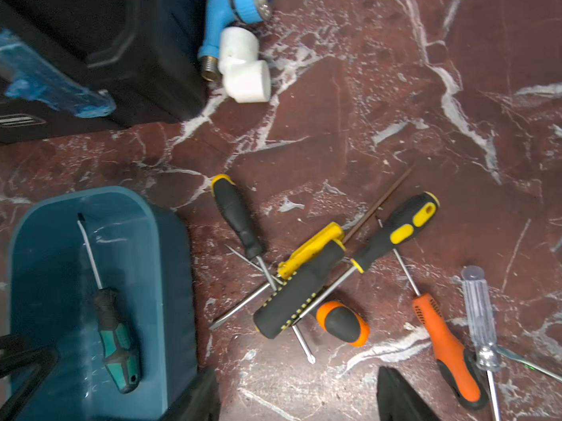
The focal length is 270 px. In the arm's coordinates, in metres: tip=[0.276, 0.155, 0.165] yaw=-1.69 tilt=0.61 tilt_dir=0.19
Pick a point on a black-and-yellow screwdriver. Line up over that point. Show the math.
Black-and-yellow screwdriver: at (295, 299)
Spot straight below the gripper: (330, 313)
Error right in the picture: about -0.026 m
Error up in the picture: about 0.012 m
Picture right, in the arm's axes = (cos(yaw), sin(yaw)) = (cos(-1.69), sin(-1.69)) = (-0.119, -0.993)
Picture up, in the arm's axes = (-sin(yaw), cos(yaw)) = (0.993, -0.119)
Move = error right * picture right + error up * picture up = -0.026 * (-0.119, -0.993) + 0.012 * (0.993, -0.119) = (0.015, 0.024) m
Goal = tip + move = (0.276, 0.155) + (0.015, 0.024) = (0.291, 0.179) m
Length of the move = sqrt(0.015^2 + 0.024^2) = 0.028 m
Lined up already (within 0.02 m)? 0.028 >= 0.02, so no
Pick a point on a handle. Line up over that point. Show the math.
Handle: at (232, 205)
Spot straight below the gripper: (330, 313)
Error right in the picture: about -0.091 m
Error up in the picture: about 0.090 m
Picture right, in the arm's axes = (cos(yaw), sin(yaw)) = (cos(-1.69), sin(-1.69)) = (-0.119, -0.993)
Picture up, in the arm's axes = (-sin(yaw), cos(yaw)) = (0.993, -0.119)
Move = error right * picture right + error up * picture up = -0.091 * (-0.119, -0.993) + 0.090 * (0.993, -0.119) = (0.100, 0.080) m
Goal = tip + move = (0.276, 0.155) + (0.100, 0.080) = (0.376, 0.235) m
Length of the move = sqrt(0.100^2 + 0.080^2) = 0.128 m
Lined up already (within 0.02 m)? 0.128 >= 0.02, so no
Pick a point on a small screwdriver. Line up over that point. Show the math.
Small screwdriver: at (120, 347)
Spot straight below the gripper: (330, 313)
Error right in the picture: about -0.206 m
Error up in the picture: about -0.039 m
Picture right, in the arm's axes = (cos(yaw), sin(yaw)) = (cos(-1.69), sin(-1.69)) = (-0.119, -0.993)
Picture up, in the arm's axes = (-sin(yaw), cos(yaw)) = (0.993, -0.119)
Move = error right * picture right + error up * picture up = -0.206 * (-0.119, -0.993) + (-0.039) * (0.993, -0.119) = (-0.014, 0.209) m
Goal = tip + move = (0.276, 0.155) + (-0.014, 0.209) = (0.262, 0.364) m
Length of the move = sqrt((-0.014)^2 + 0.209^2) = 0.209 m
Lined up already (within 0.02 m)? 0.209 >= 0.02, so no
